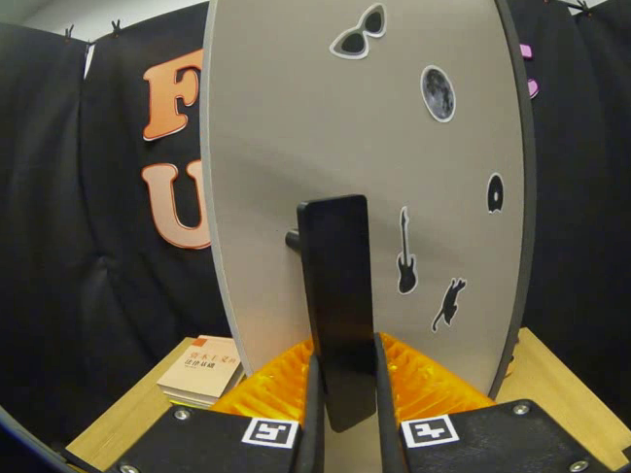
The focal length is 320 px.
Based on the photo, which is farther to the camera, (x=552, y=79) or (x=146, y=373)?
(x=146, y=373)

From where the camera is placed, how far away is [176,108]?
827 millimetres

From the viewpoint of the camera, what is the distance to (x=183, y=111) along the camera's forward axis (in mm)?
824

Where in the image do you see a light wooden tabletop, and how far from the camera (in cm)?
(559, 396), 38.1 cm

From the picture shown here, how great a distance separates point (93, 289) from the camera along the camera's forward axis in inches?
37.04

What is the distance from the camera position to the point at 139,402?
57.9cm

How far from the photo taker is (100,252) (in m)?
0.970

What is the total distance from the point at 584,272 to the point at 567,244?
0.148 m

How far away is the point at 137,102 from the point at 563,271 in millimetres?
1531

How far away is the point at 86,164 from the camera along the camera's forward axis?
92.0cm

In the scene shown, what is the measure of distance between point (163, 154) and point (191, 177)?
0.134 m

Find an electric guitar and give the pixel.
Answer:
(405,258)

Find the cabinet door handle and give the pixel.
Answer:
[336,299]

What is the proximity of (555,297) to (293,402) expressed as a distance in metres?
1.084

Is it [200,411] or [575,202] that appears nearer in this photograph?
[200,411]

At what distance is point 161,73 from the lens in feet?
2.685

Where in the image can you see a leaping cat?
(448,303)

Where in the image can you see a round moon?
[438,93]

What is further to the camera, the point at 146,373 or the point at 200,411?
the point at 146,373

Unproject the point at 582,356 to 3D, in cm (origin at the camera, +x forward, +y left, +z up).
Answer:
(80.2, -97.7, -57.2)

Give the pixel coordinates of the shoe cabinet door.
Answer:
(321,124)

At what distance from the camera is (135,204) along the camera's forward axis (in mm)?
914

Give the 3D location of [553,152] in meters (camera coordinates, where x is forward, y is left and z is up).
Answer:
(0.725, -0.706, 0.270)
